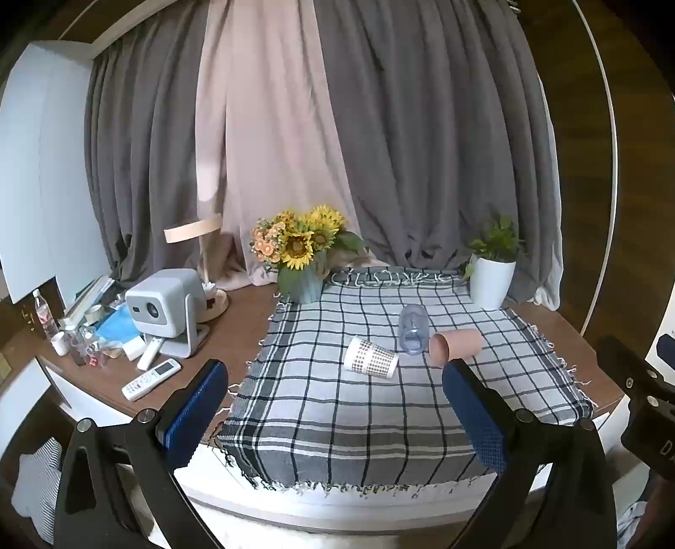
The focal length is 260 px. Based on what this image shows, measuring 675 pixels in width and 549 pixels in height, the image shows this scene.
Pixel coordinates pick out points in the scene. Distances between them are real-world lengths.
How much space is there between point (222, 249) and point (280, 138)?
0.439 metres

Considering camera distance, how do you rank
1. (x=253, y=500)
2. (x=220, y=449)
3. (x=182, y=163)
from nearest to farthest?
(x=220, y=449)
(x=253, y=500)
(x=182, y=163)

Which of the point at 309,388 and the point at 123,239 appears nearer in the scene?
the point at 309,388

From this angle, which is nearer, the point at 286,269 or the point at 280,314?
the point at 286,269

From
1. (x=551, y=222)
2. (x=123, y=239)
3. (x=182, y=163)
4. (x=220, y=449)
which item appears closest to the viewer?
(x=220, y=449)

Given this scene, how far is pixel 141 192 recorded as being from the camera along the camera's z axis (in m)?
0.723

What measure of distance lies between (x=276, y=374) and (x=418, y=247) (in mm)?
587

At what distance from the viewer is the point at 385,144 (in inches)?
26.45

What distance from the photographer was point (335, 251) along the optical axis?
2.740ft

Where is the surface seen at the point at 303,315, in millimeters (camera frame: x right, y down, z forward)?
(-93, 110, 698)

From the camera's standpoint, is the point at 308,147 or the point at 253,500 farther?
the point at 308,147

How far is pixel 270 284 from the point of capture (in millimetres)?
907

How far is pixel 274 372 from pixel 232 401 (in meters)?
0.108

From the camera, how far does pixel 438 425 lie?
0.351 metres

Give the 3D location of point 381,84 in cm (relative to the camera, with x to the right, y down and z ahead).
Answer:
(12.9, -55.7, 60.9)

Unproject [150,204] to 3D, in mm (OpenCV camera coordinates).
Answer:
(-652, -254, 717)

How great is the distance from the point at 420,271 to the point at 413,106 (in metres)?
0.535

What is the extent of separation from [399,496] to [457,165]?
0.856 metres

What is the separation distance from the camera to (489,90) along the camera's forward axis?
526 mm

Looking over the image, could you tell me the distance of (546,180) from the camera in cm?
54.1

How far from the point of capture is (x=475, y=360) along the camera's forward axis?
484 millimetres

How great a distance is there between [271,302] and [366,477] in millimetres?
568

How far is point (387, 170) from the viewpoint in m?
0.703
